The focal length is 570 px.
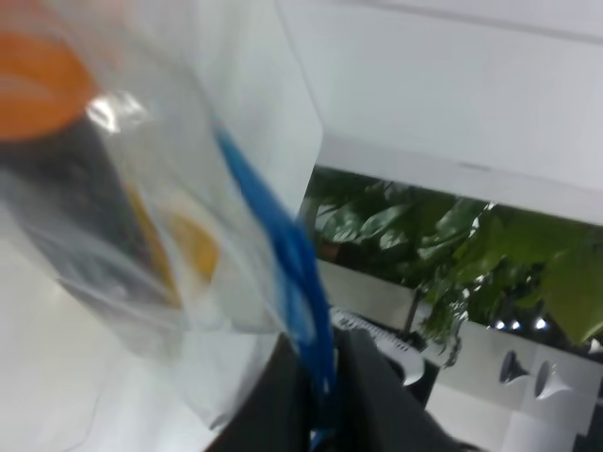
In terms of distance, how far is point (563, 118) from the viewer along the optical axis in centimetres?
64.5

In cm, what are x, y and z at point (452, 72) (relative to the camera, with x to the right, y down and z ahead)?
(14.8, -15.9, 58.2)

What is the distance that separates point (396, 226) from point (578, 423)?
191.6 centimetres

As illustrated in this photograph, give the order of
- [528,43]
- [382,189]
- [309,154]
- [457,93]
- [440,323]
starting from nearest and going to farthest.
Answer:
[528,43] → [457,93] → [309,154] → [382,189] → [440,323]

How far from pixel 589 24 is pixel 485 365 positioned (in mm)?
2586

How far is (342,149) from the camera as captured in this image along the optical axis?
0.924 meters

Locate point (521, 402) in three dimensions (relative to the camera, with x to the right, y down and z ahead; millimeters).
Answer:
(1039, 838, 2791)

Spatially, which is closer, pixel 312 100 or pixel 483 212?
pixel 312 100

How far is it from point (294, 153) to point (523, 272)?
60.02 inches

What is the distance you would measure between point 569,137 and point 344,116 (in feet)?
0.917

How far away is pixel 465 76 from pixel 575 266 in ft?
4.442

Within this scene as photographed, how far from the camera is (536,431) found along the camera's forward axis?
2781 mm

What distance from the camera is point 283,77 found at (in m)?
0.589

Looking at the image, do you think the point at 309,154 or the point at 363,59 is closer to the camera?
the point at 363,59

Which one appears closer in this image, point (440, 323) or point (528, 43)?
point (528, 43)

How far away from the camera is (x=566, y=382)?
2742 mm

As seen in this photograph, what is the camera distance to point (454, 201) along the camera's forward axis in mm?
1405

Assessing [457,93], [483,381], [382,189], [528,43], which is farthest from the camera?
[483,381]

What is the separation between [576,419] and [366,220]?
195.1 cm

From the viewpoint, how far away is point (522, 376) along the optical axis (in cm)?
278.3

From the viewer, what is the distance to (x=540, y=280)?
6.419 ft

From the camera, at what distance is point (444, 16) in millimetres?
481

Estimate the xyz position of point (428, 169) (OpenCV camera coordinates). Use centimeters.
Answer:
(20.3, -9.9, 95.5)
